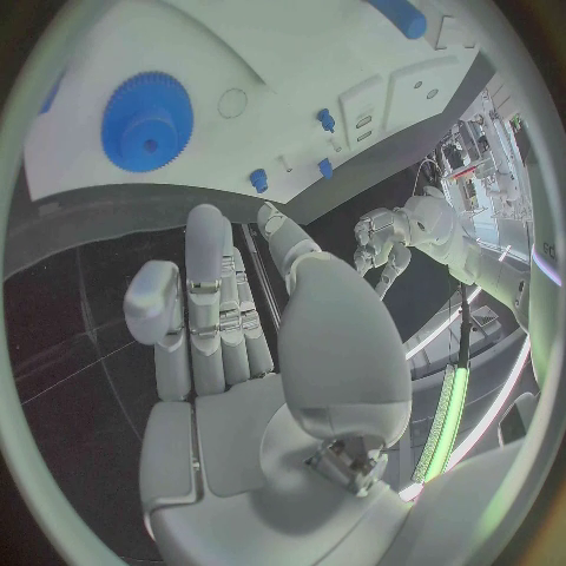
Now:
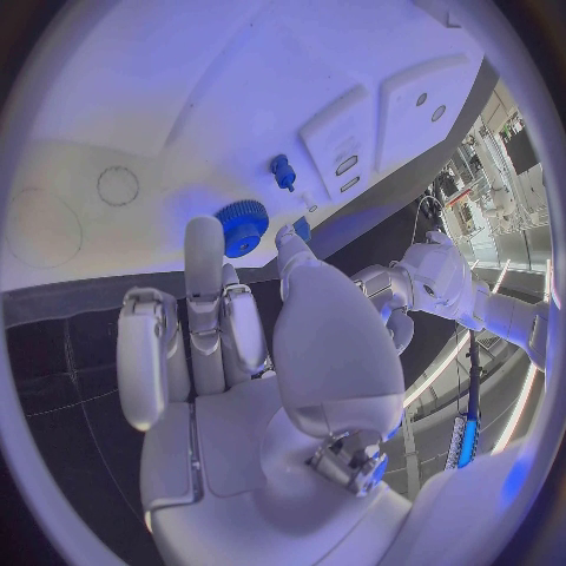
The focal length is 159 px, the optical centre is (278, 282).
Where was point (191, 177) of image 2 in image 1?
[274, 111]
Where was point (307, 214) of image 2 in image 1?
[331, 154]
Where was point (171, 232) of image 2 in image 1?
[242, 150]
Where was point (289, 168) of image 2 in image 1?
[330, 117]
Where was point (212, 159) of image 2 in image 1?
[290, 103]
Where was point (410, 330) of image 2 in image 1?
[408, 258]
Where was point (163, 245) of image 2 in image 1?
[231, 161]
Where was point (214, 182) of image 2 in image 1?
[284, 118]
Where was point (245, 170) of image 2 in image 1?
[304, 114]
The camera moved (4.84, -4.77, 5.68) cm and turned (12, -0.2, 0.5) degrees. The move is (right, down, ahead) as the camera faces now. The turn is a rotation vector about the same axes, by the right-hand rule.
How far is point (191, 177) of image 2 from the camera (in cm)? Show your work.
Same point in image 1: (274, 111)
Lens distortion: too large to triangulate
Depth by eye ≈ 8.0 cm
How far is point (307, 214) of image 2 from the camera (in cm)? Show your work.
Same point in image 1: (331, 154)
Lens distortion: too large to triangulate
Depth by eye ≈ 20.2 cm
